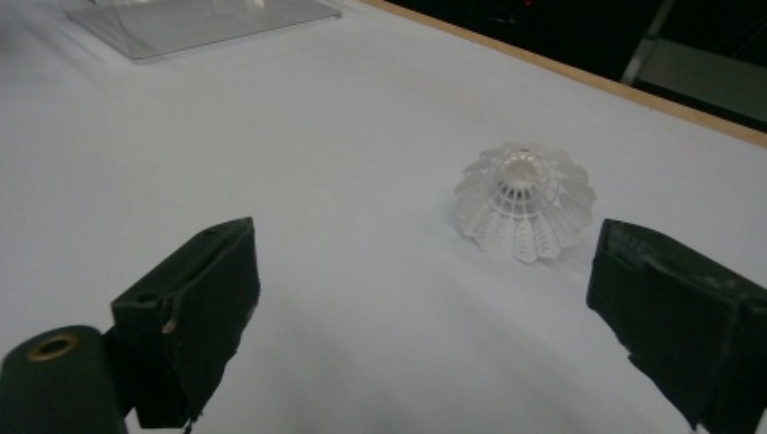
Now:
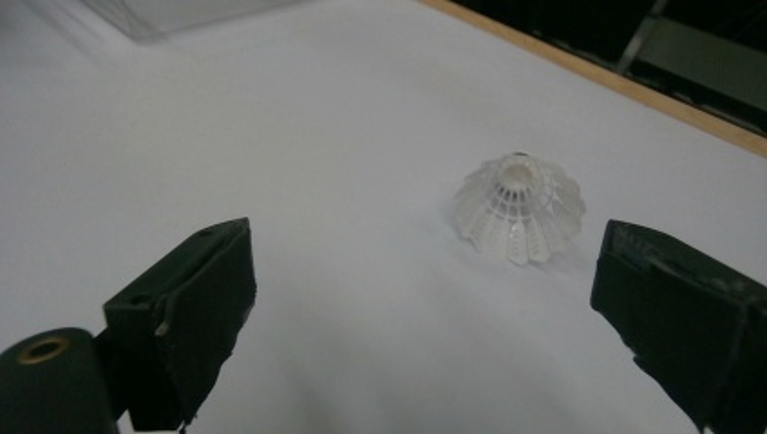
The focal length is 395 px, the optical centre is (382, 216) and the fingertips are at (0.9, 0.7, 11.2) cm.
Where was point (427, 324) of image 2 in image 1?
[429, 326]
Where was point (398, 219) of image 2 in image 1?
[397, 220]
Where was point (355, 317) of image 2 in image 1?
[351, 319]
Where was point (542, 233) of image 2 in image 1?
[550, 230]
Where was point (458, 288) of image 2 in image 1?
[462, 288]
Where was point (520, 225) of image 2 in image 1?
[526, 223]
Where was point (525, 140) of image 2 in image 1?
[527, 139]
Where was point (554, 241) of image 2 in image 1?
[564, 236]
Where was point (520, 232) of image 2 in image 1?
[526, 230]
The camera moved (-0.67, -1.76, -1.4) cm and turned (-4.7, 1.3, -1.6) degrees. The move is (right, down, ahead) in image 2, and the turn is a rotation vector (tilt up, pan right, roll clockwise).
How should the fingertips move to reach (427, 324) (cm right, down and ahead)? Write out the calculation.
Match in image 1: (429, 326)
Lens distortion: small
With the camera's turn undone = (429, 326) rotated by (4.7, -1.3, 1.6) degrees = (417, 293)
Parallax in y = 293 - 324 = -31 px
Pixels from centre = 293 - 216 = 77 px
Depth = (focal length * move down - pixels from centre * move ahead) / parallax = (395 * (-1.76) - 77 * (-1.4)) / (-31) = (-695.2 - (-107.8)) / (-31) = -587.4 / (-31) = 18.9 cm
Right of the camera = (x - centre x) * depth / focal length = (427 - 382) * 18.9 / 395 = 2.2 cm
Down from the camera = (y - centre y) * depth / focal length = (324 - 216) * 18.9 / 395 = 5.2 cm
From the fingertips = (right, down, depth) - fingertips = (2.2, 5.2, 18.9) - (0.9, 0.7, 11.2) = (1.3, 4.5, 7.7) cm
If I closed now, would that point be between the fingertips? no
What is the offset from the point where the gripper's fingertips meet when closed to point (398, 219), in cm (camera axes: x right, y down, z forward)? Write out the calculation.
Match in image 1: (397, 220)
Lens distortion: small
With the camera's turn undone = (397, 220) rotated by (4.7, -1.3, 1.6) degrees = (388, 188)
Parallax in y = 188 - 219 = -31 px
Pixels from centre = 188 - 216 = -28 px
Depth = (focal length * move down - pixels from centre * move ahead) / parallax = (395 * (-1.76) - (-28) * (-1.4)) / (-31) = (-695.2 - 39.2) / (-31) = -734.4 / (-31) = 23.7 cm
Right of the camera = (x - centre x) * depth / focal length = (398 - 382) * 23.7 / 395 = 1.0 cm
Down from the camera = (y - centre y) * depth / focal length = (219 - 216) * 23.7 / 395 = 0.2 cm
From the fingertips = (right, down, depth) - fingertips = (1.0, 0.2, 23.7) - (0.9, 0.7, 11.2) = (0.1, -0.5, 12.5) cm
If I closed now, would that point be between the fingertips? no
